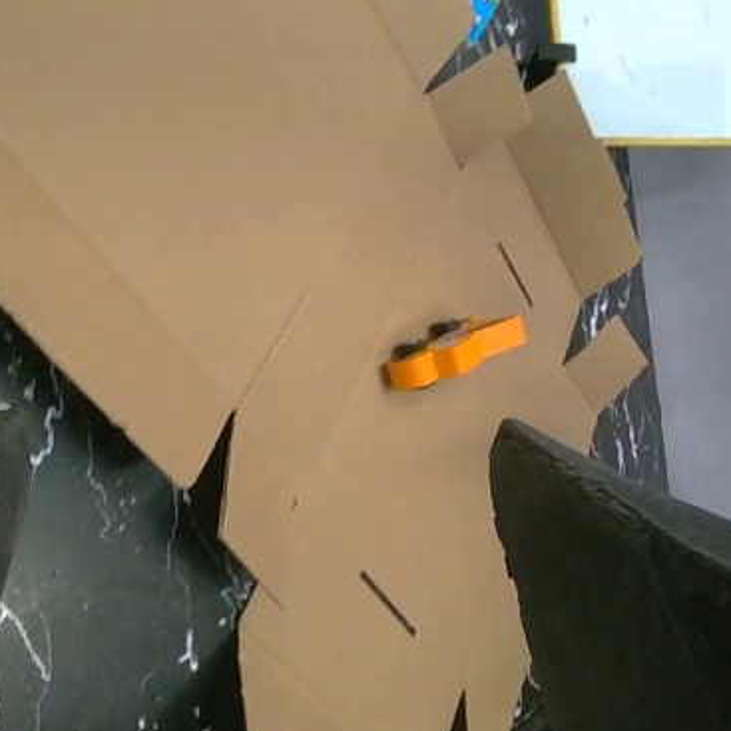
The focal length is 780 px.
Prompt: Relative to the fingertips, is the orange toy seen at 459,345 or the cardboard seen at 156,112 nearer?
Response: cardboard

